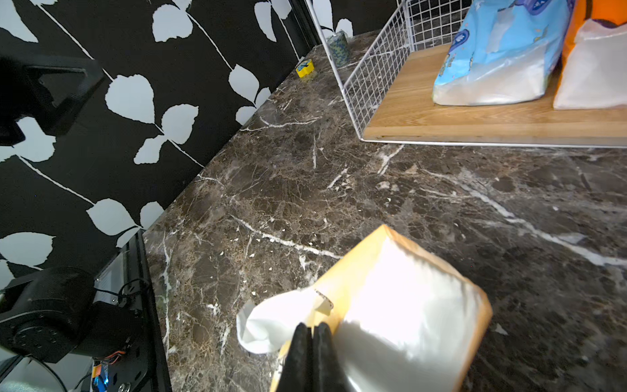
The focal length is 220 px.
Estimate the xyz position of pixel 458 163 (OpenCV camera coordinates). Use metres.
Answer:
(0.154, -0.032, 0.242)

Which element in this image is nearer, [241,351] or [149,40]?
[241,351]

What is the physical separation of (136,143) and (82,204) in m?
0.172

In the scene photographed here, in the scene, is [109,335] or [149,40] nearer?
[109,335]

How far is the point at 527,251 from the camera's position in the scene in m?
0.173

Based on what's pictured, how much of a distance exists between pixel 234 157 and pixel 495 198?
48.7 centimetres

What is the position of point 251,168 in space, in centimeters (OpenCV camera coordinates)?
(-12.6, -5.1, 45.9)

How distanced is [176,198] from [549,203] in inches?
27.98

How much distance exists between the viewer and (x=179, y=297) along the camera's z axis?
33.8cm

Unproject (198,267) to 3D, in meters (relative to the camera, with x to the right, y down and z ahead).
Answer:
(-0.187, 0.109, 0.358)

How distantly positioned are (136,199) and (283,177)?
0.433m

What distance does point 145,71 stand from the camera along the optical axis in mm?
508

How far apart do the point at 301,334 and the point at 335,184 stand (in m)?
0.244

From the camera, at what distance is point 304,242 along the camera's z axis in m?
0.283

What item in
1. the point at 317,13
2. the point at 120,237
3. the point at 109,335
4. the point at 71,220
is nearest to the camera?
the point at 109,335

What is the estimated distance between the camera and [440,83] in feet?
0.855

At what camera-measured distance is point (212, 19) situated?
0.561 m

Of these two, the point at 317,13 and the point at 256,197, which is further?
the point at 317,13

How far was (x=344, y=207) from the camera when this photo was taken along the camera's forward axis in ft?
0.931

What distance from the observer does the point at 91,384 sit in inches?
11.74

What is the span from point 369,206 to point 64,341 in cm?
37.7

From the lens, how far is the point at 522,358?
0.467 ft

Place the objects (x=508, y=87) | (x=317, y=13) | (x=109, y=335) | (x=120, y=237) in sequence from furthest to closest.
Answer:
(x=317, y=13)
(x=120, y=237)
(x=109, y=335)
(x=508, y=87)
